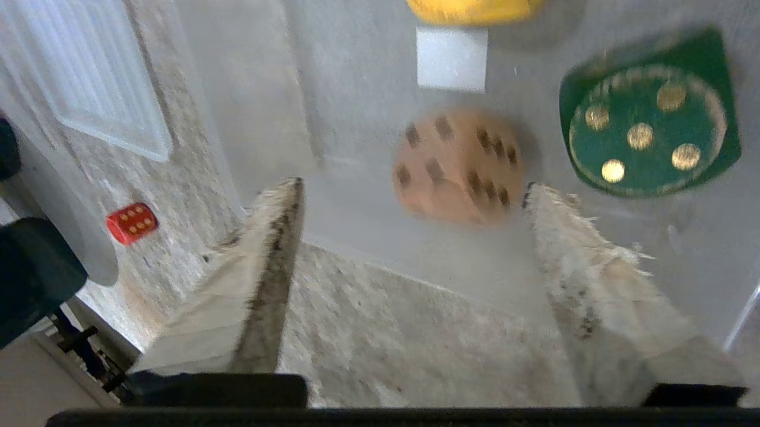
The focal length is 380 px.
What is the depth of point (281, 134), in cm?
32.5
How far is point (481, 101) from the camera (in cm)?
21.2
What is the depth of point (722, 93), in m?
0.116
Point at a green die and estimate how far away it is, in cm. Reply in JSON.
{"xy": [648, 114], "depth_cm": 12.6}
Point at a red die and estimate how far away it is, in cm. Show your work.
Position in the image: (130, 223)
Edge pixels: (123, 208), (140, 238)
Apparent span = sqrt((140 - 123)^2 + (238 - 208)^2) = 34 px
Actual span ≈ 5.1 cm
Depth = focal length * actual span / apparent span = 380 * 5.1 / 34 = 57.0 cm
